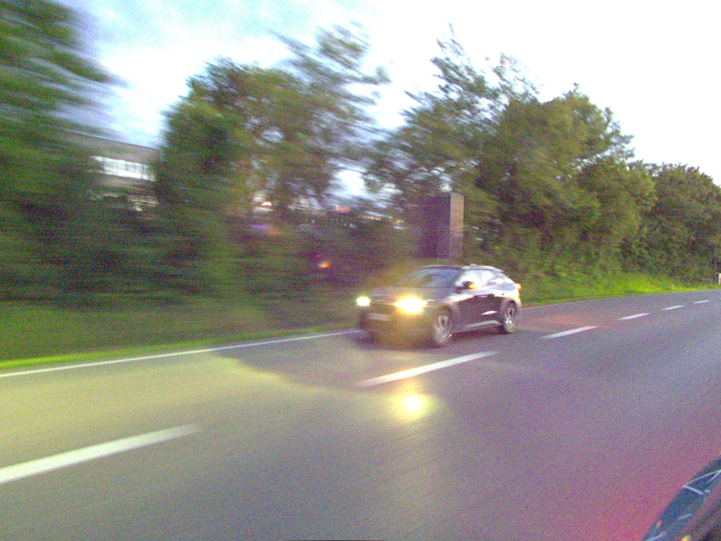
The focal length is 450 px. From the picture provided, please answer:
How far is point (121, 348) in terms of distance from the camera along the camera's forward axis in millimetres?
8357

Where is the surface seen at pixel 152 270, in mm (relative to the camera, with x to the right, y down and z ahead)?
(-5687, 5, 11958)

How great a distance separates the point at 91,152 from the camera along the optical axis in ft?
41.5

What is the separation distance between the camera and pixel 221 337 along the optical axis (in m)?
10.4

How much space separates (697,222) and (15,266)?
62.1 metres

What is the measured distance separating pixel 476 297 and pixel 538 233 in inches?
846

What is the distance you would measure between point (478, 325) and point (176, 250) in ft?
28.8

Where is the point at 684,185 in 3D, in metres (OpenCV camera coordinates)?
(36.75, -9.25, 52.75)

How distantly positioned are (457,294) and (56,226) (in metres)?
10.0

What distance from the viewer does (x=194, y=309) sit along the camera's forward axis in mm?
11675

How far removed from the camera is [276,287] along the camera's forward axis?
14.5 meters

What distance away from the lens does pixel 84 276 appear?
38.1 feet

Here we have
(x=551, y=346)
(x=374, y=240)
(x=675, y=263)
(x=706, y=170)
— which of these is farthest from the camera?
(x=706, y=170)

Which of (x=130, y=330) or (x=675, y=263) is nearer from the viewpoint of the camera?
(x=130, y=330)

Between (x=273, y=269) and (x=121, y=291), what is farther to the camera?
(x=273, y=269)

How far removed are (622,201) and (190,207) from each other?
3376 centimetres

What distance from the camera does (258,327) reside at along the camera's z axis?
12.0 meters

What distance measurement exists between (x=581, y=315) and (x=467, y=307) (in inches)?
296

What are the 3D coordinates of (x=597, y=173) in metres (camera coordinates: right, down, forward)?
(18.16, -7.15, 35.28)

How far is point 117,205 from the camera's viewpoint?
1315 centimetres

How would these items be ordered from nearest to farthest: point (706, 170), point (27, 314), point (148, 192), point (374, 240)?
1. point (27, 314)
2. point (148, 192)
3. point (374, 240)
4. point (706, 170)

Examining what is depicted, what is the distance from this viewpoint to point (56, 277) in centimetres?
1089

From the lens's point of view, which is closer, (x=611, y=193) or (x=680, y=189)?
(x=611, y=193)
